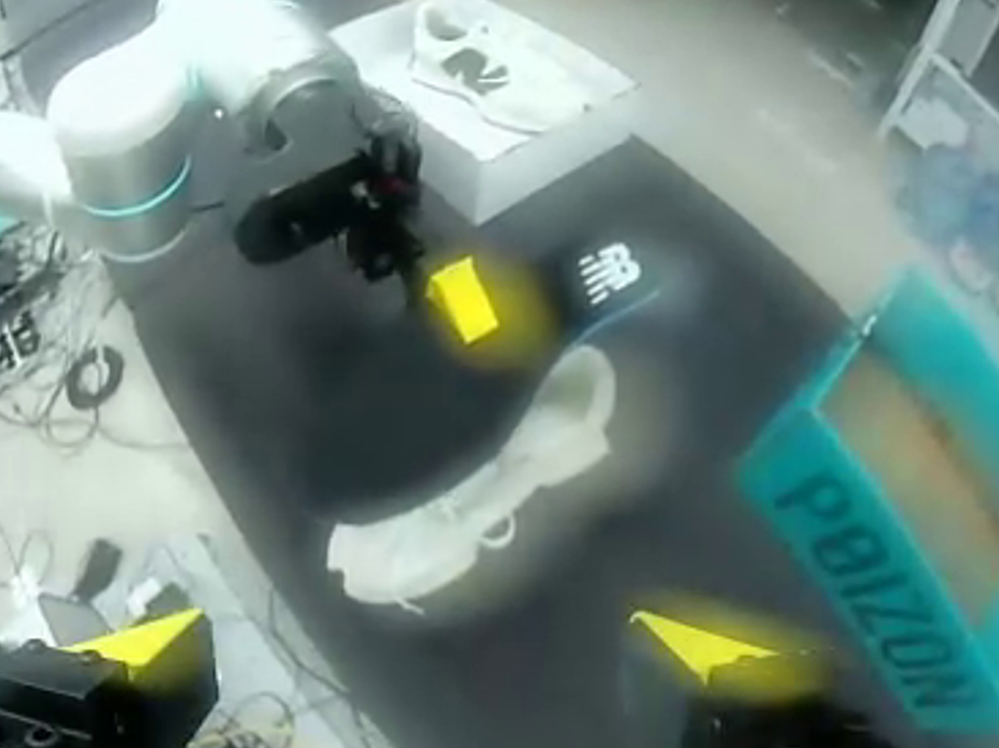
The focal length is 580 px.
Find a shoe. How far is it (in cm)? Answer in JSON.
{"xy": [473, 490], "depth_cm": 43.7}
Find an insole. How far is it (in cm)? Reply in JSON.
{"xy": [596, 277], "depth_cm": 31.3}
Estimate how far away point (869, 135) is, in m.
1.90
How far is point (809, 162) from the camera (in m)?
1.80
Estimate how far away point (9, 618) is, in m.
1.18
